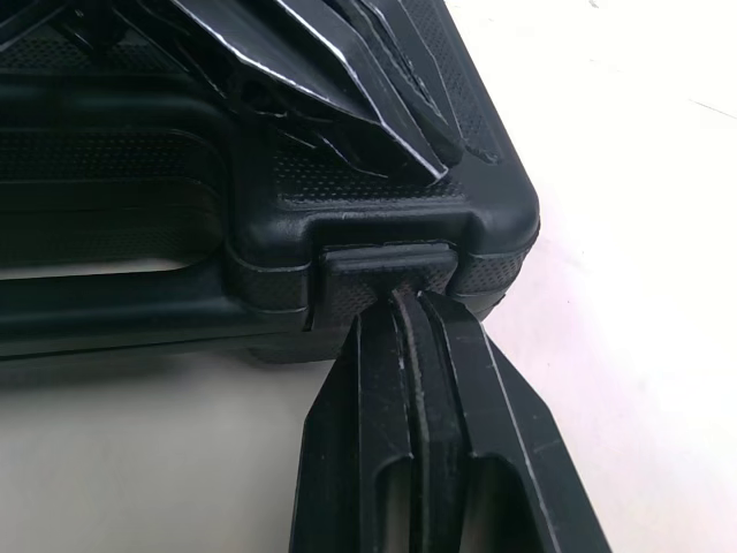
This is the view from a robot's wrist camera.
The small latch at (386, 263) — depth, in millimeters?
82
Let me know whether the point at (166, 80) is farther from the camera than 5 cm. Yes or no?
yes
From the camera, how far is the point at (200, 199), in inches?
4.0
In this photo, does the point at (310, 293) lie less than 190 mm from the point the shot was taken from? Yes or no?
yes
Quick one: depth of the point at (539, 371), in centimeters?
13.4
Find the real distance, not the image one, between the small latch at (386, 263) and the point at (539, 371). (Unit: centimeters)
7.7
